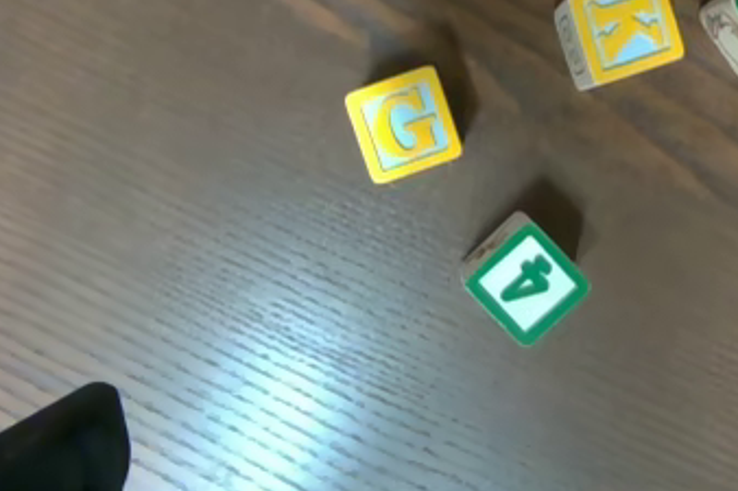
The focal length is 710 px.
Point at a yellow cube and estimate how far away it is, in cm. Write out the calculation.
Position in the image: (398, 108)
Endpoints: (387, 79), (419, 171)
Span in the image = √((419 - 387)² + (171 - 79)²) = 97 px
Physical span ≈ 3.1 cm
Distance from the camera = focal length · physical span / span in the image = 710 · 3.1 / 97 = 22.7 cm
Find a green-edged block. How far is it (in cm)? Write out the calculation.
Position in the image: (529, 284)
Endpoints: (495, 251), (561, 318)
Span in the image = √((561 - 495)² + (318 - 251)²) = 94 px
Physical span ≈ 3.0 cm
Distance from the camera = focal length · physical span / span in the image = 710 · 3.0 / 94 = 22.7 cm
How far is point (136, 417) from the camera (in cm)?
25.9
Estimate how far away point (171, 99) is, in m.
0.25
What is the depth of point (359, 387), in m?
0.26
